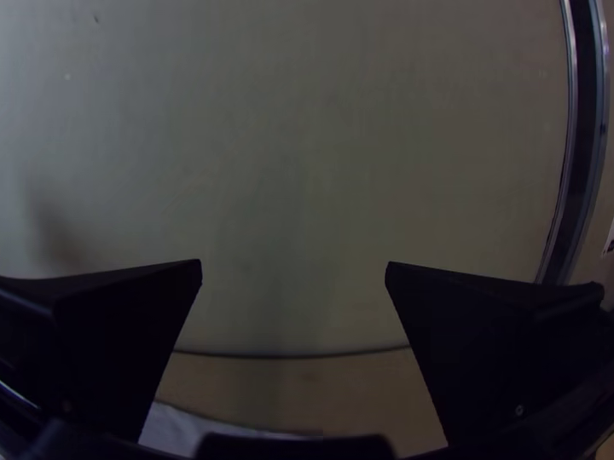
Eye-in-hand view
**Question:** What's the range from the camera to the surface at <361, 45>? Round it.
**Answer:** 26 centimetres

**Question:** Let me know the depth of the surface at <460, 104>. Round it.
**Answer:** 29 centimetres

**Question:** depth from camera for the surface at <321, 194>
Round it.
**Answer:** 34 centimetres

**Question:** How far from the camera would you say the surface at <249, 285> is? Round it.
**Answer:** 41 centimetres

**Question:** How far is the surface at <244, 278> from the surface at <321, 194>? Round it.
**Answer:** 17 centimetres

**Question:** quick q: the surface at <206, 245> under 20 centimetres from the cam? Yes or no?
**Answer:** no

